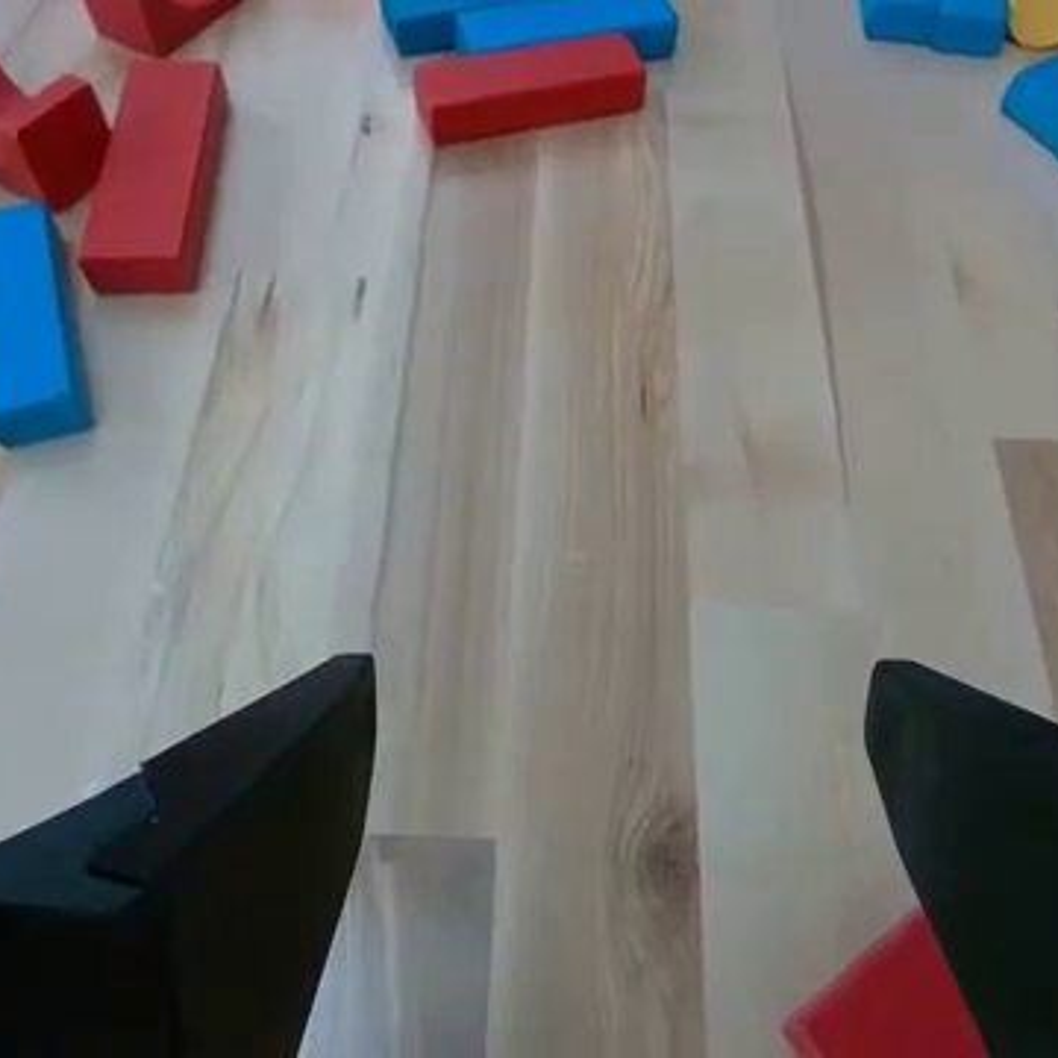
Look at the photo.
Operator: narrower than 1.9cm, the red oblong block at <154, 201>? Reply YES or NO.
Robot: NO
